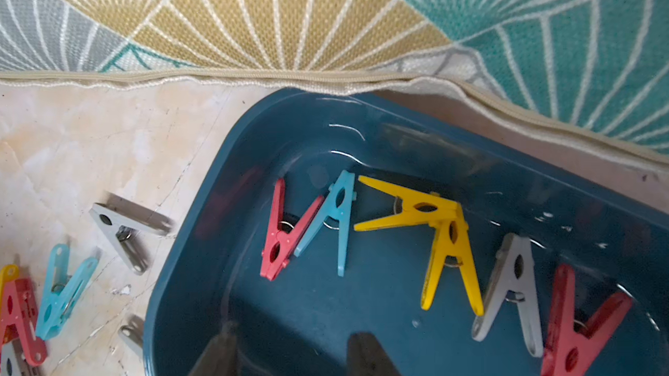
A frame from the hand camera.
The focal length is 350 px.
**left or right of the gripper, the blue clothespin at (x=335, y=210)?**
Right.

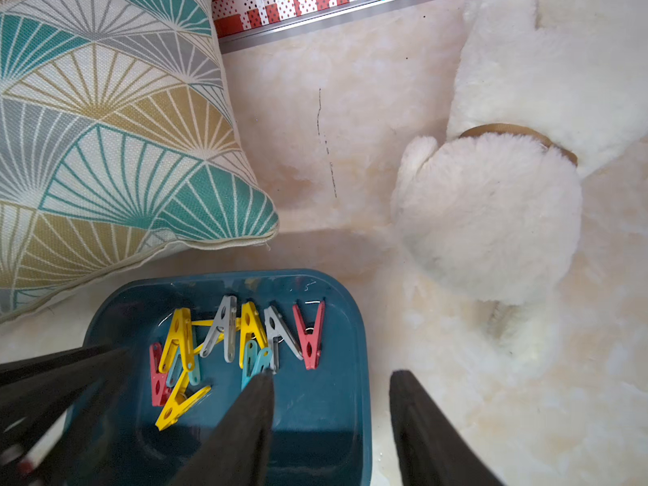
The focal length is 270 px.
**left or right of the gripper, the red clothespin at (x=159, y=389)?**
Left.

